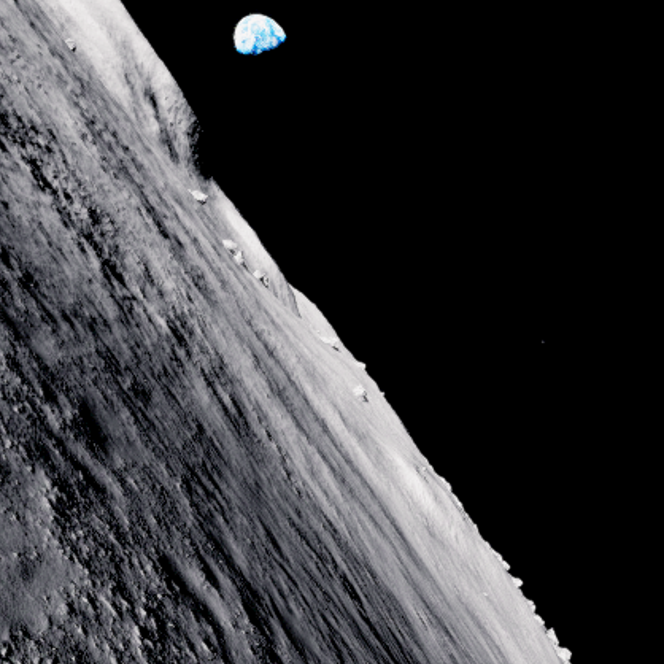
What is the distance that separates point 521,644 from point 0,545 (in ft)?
271

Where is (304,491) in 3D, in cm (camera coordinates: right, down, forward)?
(-118, 709, 2208)

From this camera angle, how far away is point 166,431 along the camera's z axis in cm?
1003

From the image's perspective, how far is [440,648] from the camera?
2565 centimetres

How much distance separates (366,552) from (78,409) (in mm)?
22331

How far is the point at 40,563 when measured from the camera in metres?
3.65

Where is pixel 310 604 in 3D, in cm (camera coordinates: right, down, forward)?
(-42, 543, 974)

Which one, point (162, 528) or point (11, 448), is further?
point (162, 528)

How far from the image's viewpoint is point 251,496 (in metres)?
12.8

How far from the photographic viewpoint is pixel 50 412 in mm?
5852

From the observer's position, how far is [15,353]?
6.29m

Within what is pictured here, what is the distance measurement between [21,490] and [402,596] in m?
26.5

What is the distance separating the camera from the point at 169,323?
21374 millimetres

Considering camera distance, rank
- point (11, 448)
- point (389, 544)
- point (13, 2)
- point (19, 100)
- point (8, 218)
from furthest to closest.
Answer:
point (13, 2) → point (389, 544) → point (19, 100) → point (8, 218) → point (11, 448)

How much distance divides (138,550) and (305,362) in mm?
74678

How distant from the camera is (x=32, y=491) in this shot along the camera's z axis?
14.1 feet

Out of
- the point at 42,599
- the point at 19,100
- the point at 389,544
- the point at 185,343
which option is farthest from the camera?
the point at 389,544

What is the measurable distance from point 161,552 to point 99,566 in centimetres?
137

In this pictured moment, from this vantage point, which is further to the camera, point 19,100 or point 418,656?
point 19,100

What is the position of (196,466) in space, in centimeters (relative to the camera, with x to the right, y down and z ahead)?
(-264, 267, 1005)

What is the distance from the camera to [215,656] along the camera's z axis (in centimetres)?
477

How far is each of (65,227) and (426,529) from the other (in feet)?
202

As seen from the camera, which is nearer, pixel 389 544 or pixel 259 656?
pixel 259 656
